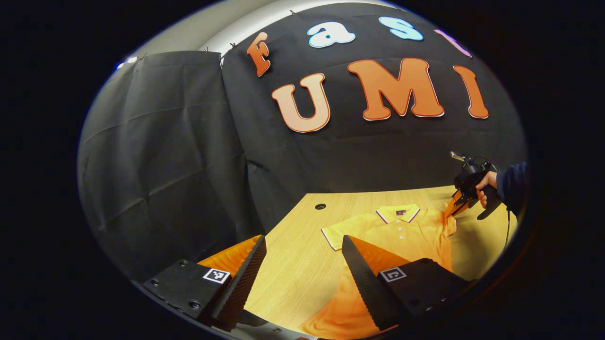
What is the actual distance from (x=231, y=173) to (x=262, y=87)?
1.955ft

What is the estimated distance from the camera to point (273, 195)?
2.938 feet

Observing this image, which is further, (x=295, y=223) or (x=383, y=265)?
(x=295, y=223)

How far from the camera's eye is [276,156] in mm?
839

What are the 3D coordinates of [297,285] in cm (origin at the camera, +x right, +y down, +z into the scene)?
(-1.2, 34.8, 30.1)

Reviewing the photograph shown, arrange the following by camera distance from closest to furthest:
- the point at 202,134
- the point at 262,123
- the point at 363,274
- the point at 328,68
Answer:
the point at 363,274 → the point at 328,68 → the point at 202,134 → the point at 262,123

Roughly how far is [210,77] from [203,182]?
0.75m

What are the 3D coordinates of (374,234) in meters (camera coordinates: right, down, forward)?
(0.239, 0.231, 0.418)

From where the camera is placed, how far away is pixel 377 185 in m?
0.68

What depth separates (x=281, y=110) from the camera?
0.73 metres

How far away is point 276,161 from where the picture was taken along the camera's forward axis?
0.85m

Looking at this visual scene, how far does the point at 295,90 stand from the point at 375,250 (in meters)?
0.78

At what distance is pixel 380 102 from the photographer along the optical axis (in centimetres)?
50.4

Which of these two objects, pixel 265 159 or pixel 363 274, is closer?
pixel 363 274

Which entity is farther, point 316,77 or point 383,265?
point 316,77

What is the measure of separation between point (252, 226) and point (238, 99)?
3.020 ft

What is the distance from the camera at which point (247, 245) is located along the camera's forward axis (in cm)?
12.1

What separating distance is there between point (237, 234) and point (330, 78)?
1.08 meters

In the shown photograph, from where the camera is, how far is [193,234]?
0.57 metres

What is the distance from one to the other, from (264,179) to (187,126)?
56.9 cm

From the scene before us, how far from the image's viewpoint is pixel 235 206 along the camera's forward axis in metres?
0.81

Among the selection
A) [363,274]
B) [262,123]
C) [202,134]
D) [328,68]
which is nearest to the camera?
[363,274]

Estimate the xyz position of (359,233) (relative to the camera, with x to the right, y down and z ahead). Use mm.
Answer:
(199, 237, 458)
